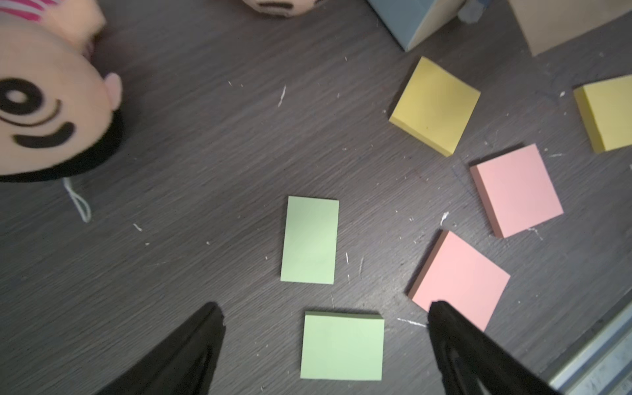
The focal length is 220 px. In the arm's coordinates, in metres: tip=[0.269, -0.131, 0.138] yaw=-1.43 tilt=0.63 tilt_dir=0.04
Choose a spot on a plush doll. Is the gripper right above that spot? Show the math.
Plush doll: pixel (60, 122)
Going straight down, the gripper lands at: (312, 267)
Offset right in the picture ≈ -0.182 m
Offset up in the picture ≈ 0.105 m
Picture right, in the arm's axes = (cos(yaw), sin(yaw)) = (cos(-1.43), sin(-1.43)) = (0.140, -0.990)
Picture up, in the arm's axes = (-sin(yaw), cos(yaw)) = (0.990, 0.140)
Move = offset right × picture right + offset up × picture up = -0.182 × (0.140, -0.990) + 0.105 × (0.990, 0.140) = (0.078, 0.195) m
New position = tip + move = (0.269, -0.131) + (0.078, 0.195) = (0.347, 0.064) m
Length of the move = √(0.078² + 0.195²) = 0.210 m
Lined up (within 0.02 m)? 0.210 ≥ 0.02, so no
